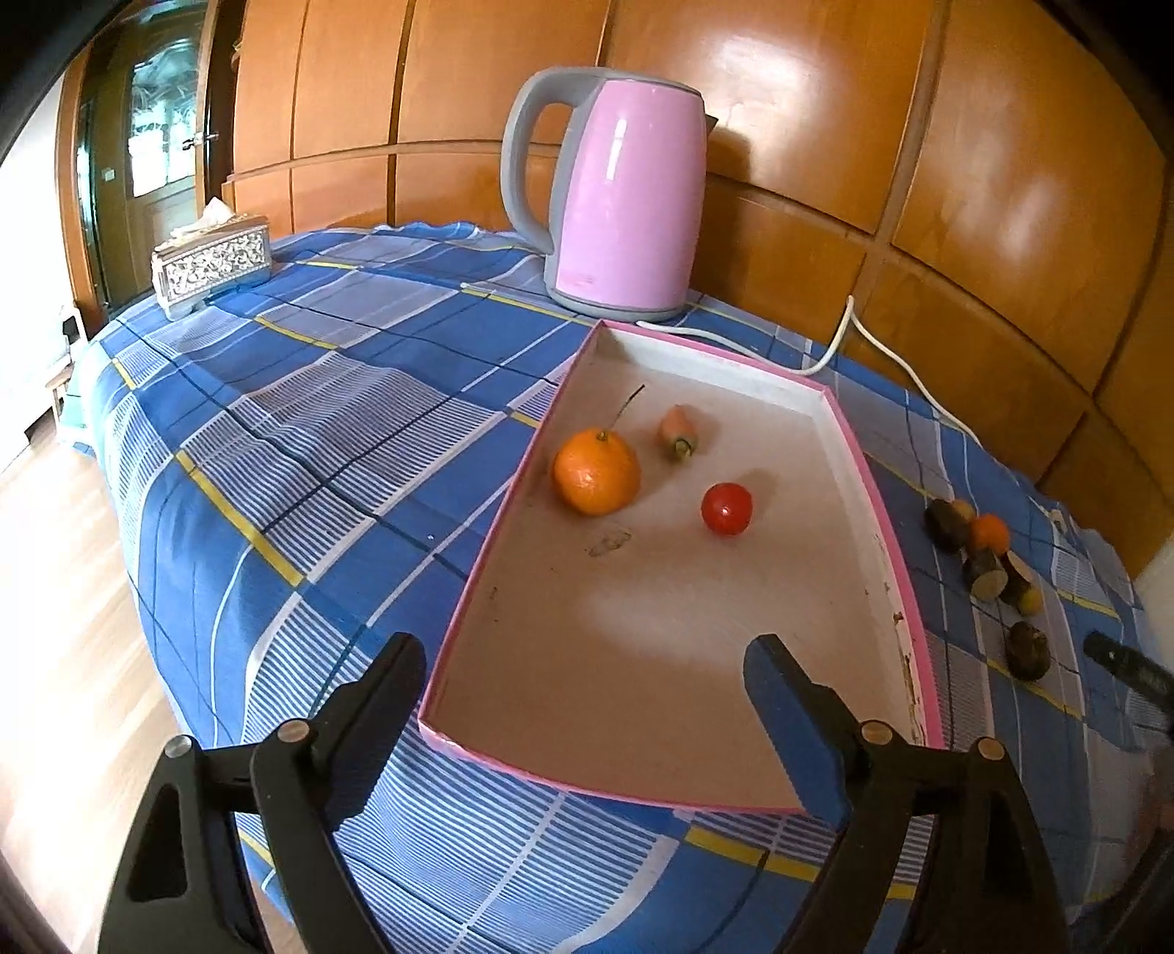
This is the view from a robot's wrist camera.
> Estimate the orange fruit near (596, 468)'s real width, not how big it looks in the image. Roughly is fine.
4 centimeters
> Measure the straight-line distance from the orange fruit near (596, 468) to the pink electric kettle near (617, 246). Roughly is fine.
25 centimeters
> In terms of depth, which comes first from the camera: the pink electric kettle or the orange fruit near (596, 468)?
The orange fruit
